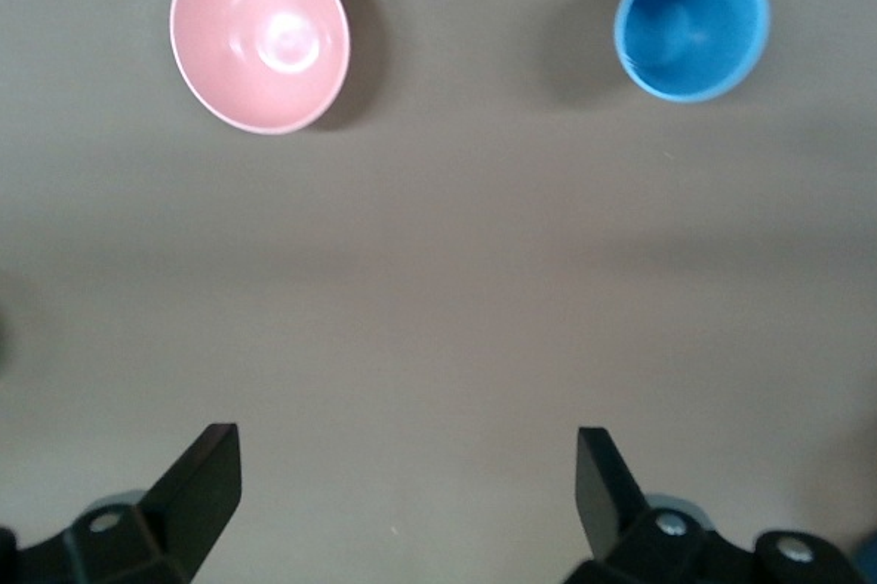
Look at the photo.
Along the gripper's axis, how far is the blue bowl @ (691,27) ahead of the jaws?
28 centimetres.
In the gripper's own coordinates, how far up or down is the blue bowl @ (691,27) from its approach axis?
18 centimetres up.
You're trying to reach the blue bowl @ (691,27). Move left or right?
Right.
